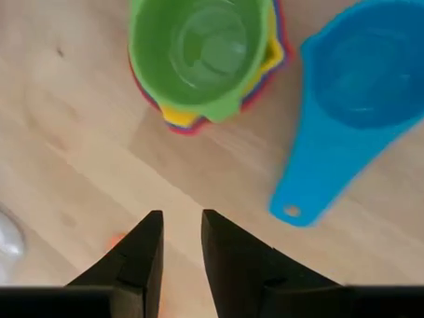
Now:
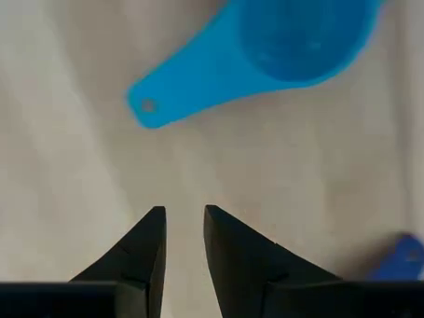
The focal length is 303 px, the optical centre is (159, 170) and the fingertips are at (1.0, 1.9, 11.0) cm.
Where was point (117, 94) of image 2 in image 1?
[260, 212]
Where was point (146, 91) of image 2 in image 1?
[285, 198]
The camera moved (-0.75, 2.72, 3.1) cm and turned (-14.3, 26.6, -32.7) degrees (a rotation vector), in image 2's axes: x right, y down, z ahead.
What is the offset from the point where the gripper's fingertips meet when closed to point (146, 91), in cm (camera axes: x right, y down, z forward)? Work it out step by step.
Match in image 1: (285, 198)
Lens distortion: small
Without the rotation = (285, 198) rotated by (14.3, -26.6, 32.7) degrees = (132, 146)
Shift in y = 146 − 91 = 55 px
Pixels from centre = 146 − 170 = -24 px
Depth = (focal length × move down − pixels from centre × move ahead) ÷ shift = (303 × 2.72 − (-24) × 3.1) ÷ 55 = (824.16 − (-74.4)) ÷ 55 = 898.56 ÷ 55 = 16.3 cm
Right of the camera = (x − centre x) × depth ÷ focal length = (146 − 159) × 16.3 ÷ 303 = -0.7 cm
Down from the camera = (y − centre y) × depth ÷ focal length = (91 − 170) × 16.3 ÷ 303 = -4.2 cm
From the fingertips = (right, down, depth) − fingertips = (-0.7, -4.2, 16.3) − (1.0, 1.9, 11.0) = (-1.7, -6.1, 5.3) cm
Would closing now pinch that exact spot? no
